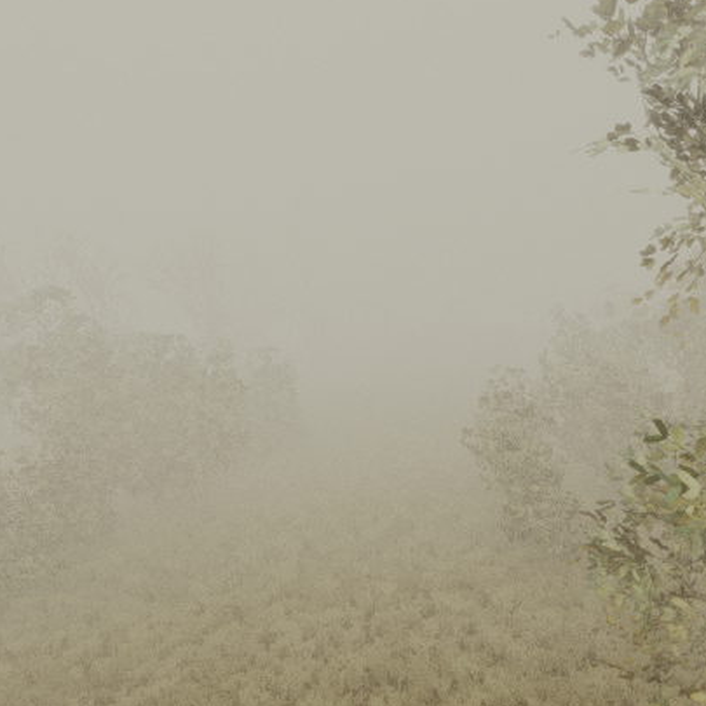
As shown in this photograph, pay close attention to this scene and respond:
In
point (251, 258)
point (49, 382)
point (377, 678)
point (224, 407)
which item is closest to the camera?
point (377, 678)

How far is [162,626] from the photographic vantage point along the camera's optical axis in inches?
506

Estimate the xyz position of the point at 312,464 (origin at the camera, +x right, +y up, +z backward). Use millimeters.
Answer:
(-1603, -4672, -22880)

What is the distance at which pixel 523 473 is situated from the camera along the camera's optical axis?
14208mm

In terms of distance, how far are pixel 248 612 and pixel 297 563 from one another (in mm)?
2322

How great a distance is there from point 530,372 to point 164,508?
2674cm

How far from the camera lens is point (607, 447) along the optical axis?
16.5 metres

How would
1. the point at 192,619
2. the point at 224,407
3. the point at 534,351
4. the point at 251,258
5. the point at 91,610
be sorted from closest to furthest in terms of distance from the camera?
1. the point at 192,619
2. the point at 91,610
3. the point at 224,407
4. the point at 534,351
5. the point at 251,258

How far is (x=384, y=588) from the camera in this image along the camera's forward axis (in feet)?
42.7

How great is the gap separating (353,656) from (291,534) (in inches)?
261

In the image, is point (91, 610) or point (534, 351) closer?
point (91, 610)

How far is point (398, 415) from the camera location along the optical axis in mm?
29369

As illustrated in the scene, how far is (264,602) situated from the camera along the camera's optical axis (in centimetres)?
1344

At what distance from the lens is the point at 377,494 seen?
739 inches

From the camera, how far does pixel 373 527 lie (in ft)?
53.5

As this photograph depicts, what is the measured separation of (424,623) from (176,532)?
951cm

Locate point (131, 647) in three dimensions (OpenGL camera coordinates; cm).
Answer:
(-453, -610, -1147)

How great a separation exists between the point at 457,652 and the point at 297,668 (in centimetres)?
307

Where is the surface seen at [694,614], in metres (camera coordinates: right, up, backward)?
(4.29, -3.30, -6.61)

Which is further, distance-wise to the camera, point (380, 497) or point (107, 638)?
point (380, 497)

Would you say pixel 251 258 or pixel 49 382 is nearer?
pixel 49 382

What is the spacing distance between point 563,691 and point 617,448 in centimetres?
878

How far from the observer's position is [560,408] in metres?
18.4
